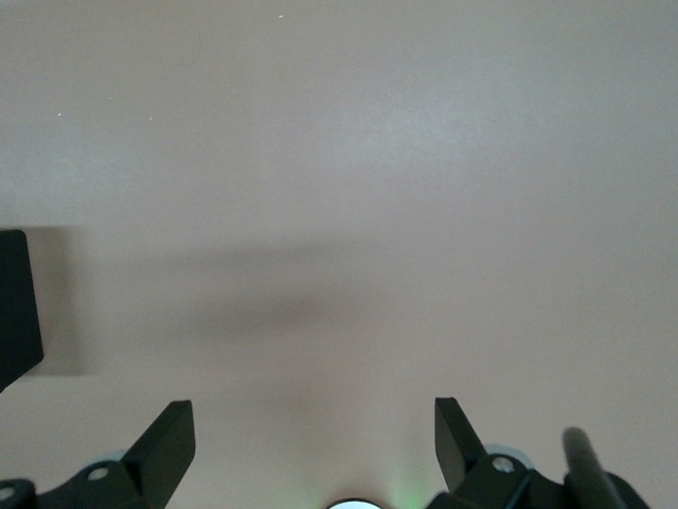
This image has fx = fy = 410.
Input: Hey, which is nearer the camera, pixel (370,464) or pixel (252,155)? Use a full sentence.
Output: Between pixel (370,464) and pixel (252,155), the lens is nearest to pixel (252,155).
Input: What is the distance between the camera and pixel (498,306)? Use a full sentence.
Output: The depth at pixel (498,306) is 646 millimeters.
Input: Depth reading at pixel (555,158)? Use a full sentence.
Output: Pixel (555,158) is at a depth of 600 millimeters.
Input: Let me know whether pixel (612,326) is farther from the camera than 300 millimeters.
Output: yes
